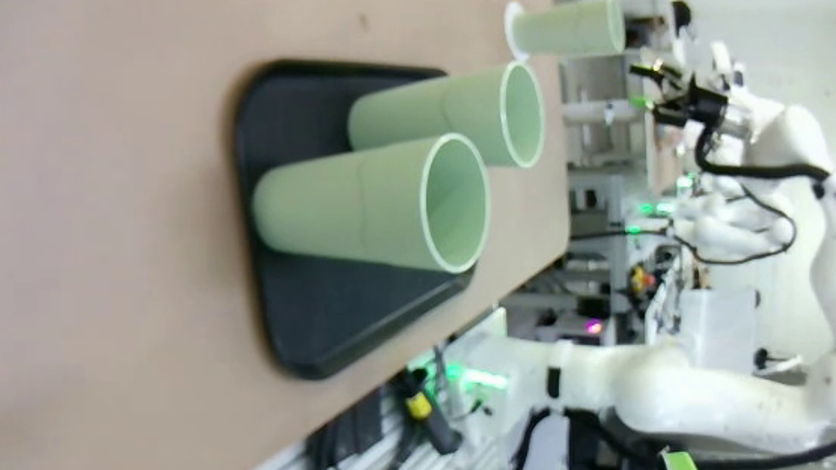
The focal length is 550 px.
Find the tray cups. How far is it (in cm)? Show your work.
Pixel: (372, 204)
Edges: (371, 149), (371, 261)
Size in the image = 261 - 149 = 112 px
Physical size ≈ 7.1 cm
Distance from the camera = focal length × physical size / size in the image = 550 × 7.1 / 112 = 34.9 cm
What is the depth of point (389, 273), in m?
0.542
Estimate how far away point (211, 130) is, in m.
0.348
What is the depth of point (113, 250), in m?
0.287
